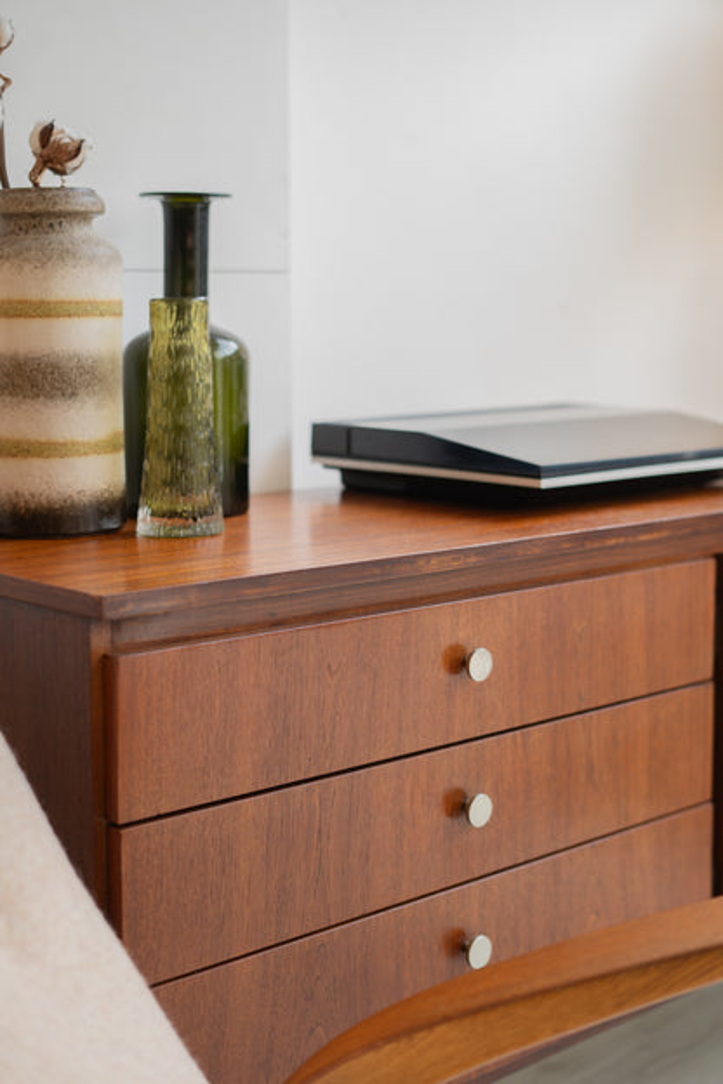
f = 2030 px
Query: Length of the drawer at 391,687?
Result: The physical length of the drawer at 391,687 comes to roughly 45 cm.
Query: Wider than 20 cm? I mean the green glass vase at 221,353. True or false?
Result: False.
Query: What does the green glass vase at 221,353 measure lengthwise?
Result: The span of the green glass vase at 221,353 along its longest direction is 26 cm.
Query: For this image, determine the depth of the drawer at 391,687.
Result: The camera is separated from the drawer at 391,687 by 150 cm.
